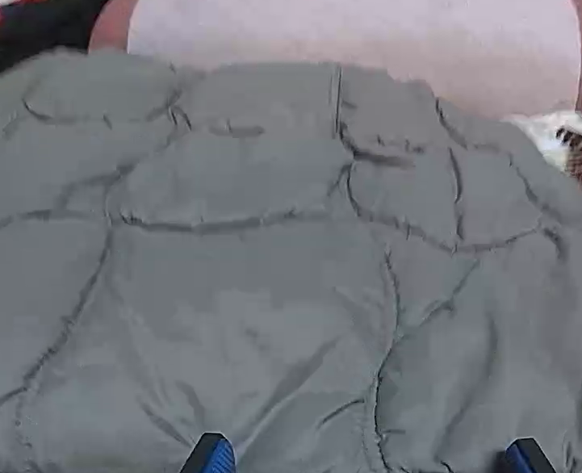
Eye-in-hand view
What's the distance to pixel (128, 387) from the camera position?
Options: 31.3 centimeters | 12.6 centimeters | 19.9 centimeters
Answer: 12.6 centimeters
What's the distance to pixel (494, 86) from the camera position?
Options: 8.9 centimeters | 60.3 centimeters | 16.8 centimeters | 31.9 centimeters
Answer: 60.3 centimeters
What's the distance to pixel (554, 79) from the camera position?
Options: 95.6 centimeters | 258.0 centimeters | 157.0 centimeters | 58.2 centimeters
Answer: 58.2 centimeters
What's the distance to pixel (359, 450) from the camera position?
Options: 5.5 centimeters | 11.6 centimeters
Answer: 11.6 centimeters
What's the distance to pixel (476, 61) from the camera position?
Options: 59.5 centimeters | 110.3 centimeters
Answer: 59.5 centimeters
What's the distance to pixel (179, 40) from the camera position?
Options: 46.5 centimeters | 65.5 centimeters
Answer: 65.5 centimeters
